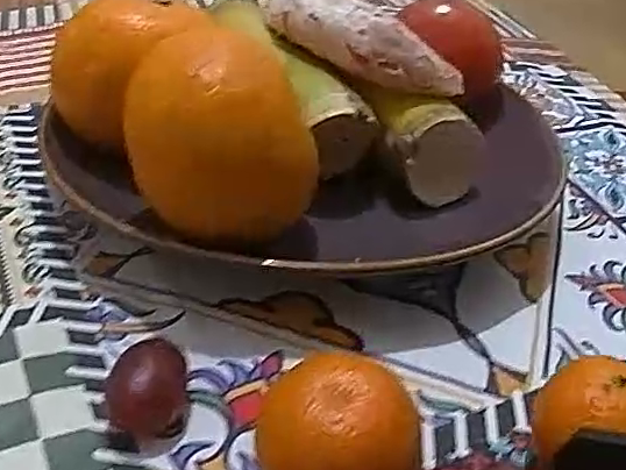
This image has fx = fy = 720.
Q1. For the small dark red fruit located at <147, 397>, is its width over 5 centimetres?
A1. No

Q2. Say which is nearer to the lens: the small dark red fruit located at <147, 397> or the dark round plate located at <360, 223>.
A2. small dark red fruit

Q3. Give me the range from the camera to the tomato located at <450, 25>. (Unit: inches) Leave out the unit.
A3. 10.4

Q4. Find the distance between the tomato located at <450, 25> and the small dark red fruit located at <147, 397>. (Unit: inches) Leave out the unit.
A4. 7.7

